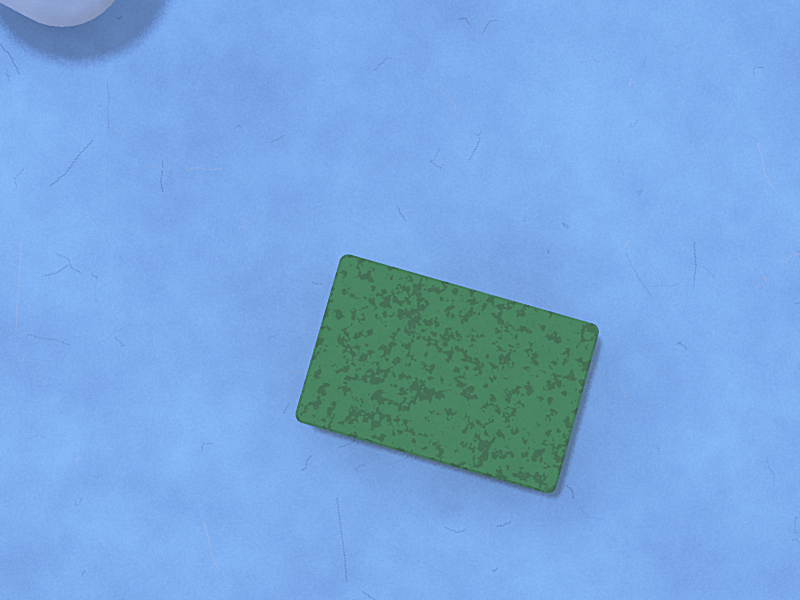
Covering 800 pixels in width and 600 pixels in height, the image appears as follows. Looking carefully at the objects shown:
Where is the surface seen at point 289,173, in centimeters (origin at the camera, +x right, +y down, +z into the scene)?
(-4.5, -5.2, 55.0)

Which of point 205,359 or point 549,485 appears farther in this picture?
point 205,359

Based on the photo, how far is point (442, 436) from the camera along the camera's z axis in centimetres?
50.9

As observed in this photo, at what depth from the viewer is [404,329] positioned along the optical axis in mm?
511

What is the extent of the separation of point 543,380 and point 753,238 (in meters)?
0.112

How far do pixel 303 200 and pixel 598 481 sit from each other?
16.6 cm

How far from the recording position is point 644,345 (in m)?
0.545

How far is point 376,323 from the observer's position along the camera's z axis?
0.512 metres

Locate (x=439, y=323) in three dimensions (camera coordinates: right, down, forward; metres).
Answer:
(0.015, 0.009, 0.512)

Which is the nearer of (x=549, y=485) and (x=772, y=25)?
(x=549, y=485)

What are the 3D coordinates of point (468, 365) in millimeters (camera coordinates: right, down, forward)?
(26, 25, 510)

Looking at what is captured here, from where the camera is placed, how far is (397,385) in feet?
1.673

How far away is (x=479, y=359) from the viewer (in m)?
0.511

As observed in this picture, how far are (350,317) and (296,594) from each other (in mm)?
117

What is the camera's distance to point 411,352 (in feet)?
1.676

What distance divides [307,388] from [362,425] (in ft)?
0.083

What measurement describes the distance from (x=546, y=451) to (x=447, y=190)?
0.116 metres

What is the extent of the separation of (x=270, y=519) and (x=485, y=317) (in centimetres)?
12.1

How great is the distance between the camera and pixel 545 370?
1.674 ft

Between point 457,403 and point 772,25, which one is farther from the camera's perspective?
point 772,25

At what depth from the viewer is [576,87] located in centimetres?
55.2
